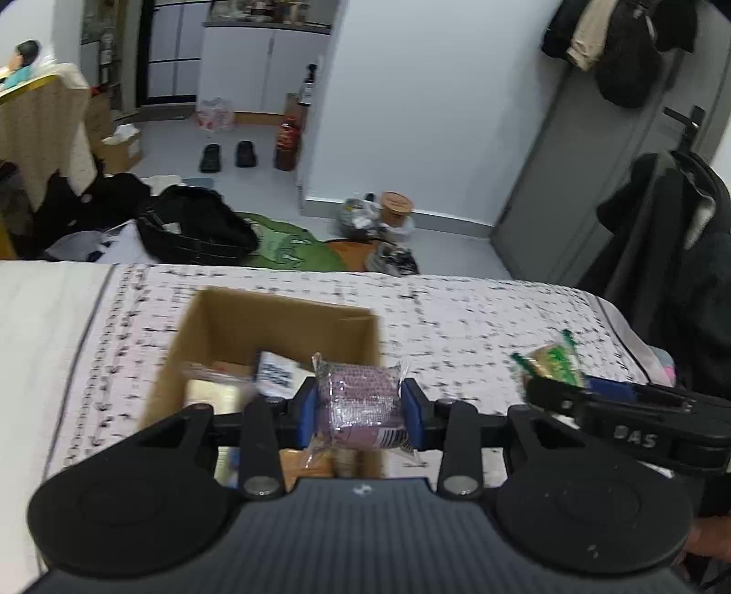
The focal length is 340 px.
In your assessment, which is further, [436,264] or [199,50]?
[199,50]

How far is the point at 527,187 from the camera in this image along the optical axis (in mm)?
1352

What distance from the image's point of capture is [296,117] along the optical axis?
58.94 inches

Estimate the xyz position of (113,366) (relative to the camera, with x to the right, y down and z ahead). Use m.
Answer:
(-0.258, 0.065, 0.280)

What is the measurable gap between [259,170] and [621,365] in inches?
66.12

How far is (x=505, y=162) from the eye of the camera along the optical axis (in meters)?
1.334

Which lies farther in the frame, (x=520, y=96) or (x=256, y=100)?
(x=256, y=100)

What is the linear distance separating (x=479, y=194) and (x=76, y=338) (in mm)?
1556

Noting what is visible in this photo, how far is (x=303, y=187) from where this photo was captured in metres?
1.403

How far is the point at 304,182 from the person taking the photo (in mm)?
1368

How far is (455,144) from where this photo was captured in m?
1.253

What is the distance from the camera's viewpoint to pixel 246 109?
2026 millimetres

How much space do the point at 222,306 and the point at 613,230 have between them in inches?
33.92

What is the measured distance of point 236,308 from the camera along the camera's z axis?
27.6cm

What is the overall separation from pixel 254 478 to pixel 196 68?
3.123 meters

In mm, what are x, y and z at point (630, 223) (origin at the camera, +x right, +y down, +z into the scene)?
(606, -182, 571)

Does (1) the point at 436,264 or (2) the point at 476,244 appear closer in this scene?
(1) the point at 436,264
